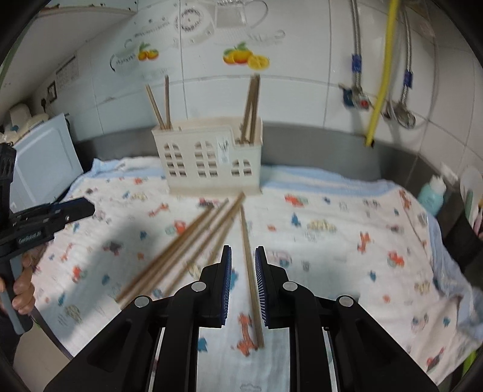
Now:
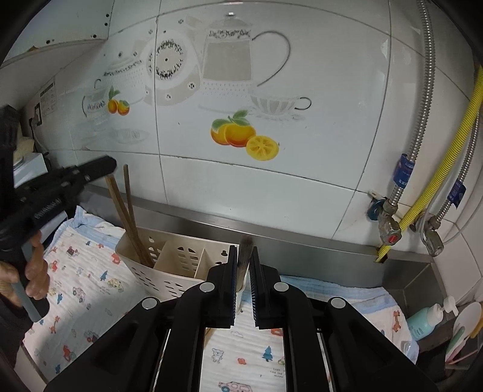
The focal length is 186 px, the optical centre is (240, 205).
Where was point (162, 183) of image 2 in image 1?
[184, 104]
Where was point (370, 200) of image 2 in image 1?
[342, 91]
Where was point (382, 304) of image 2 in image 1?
[385, 188]
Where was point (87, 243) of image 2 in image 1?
[107, 180]
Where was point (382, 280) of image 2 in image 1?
[380, 173]
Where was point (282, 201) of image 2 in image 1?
[278, 98]
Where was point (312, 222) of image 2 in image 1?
[304, 113]
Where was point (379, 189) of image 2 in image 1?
[346, 82]
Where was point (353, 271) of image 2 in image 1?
[350, 158]
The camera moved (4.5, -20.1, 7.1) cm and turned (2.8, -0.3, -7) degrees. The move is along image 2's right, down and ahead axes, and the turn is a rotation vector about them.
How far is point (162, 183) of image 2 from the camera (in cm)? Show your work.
Match in image 1: (184, 104)
Lens distortion: too large to triangulate
Estimated depth ~ 33.5 cm
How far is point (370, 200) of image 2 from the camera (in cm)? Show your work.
Match in image 1: (342, 91)
Lens distortion: too large to triangulate
Estimated depth ~ 25.1 cm
